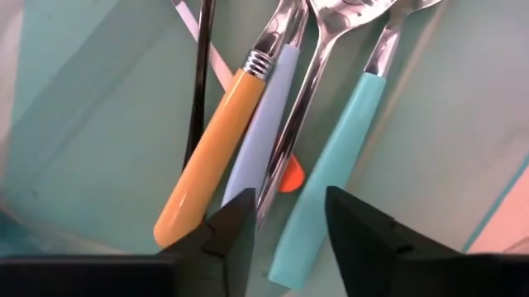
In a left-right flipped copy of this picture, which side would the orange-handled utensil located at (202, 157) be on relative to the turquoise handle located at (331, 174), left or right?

right

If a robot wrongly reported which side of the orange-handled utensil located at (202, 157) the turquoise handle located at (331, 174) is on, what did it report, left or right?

left

